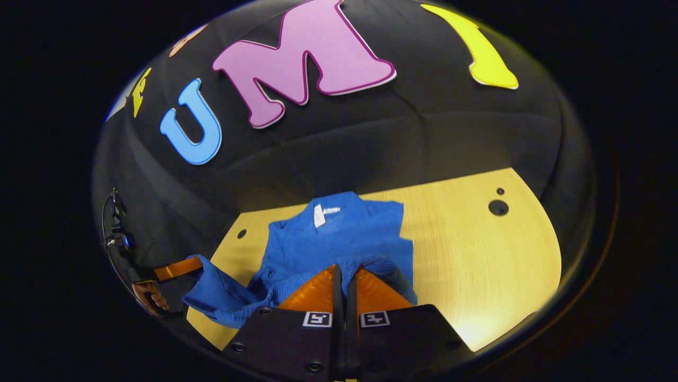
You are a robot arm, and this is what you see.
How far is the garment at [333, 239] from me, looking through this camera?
39.5 cm

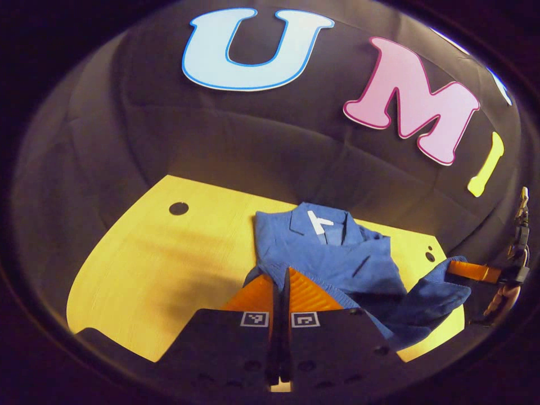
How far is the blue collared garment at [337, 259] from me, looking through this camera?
38.6 cm

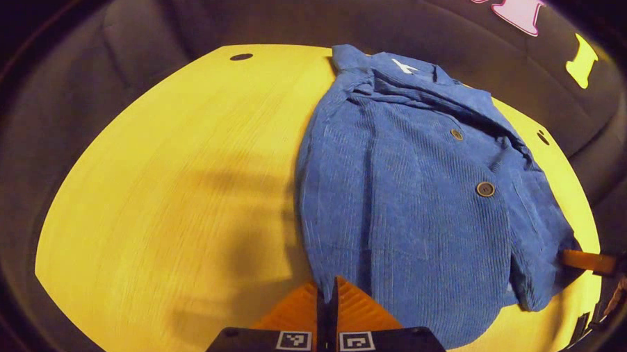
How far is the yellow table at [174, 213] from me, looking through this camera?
18.3 cm

